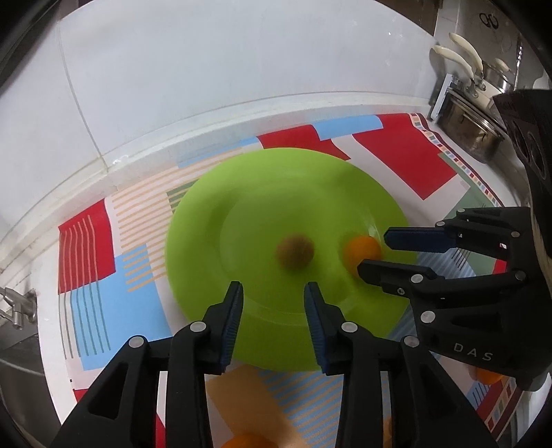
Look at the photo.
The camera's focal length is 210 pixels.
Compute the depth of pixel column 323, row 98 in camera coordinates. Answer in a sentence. The distance from the camera to pixel column 323, row 98 is 26.4 cm.
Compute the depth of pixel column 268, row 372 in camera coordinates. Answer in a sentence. The distance from the camera to pixel column 268, row 372 is 12.6 cm.
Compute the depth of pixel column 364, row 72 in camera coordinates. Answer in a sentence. The distance from the camera to pixel column 364, row 72 is 24.9 cm.
